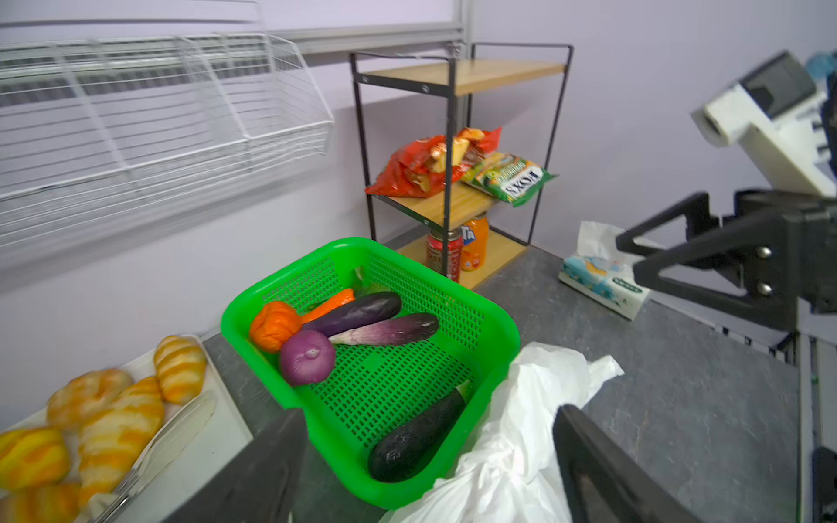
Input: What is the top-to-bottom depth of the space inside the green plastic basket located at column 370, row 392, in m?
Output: 0.093
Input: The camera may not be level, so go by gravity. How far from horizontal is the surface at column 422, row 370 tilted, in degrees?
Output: 2
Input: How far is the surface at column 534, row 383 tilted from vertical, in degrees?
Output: 55
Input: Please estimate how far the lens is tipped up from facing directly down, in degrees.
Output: 53
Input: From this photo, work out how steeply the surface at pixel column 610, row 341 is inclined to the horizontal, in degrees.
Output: 0
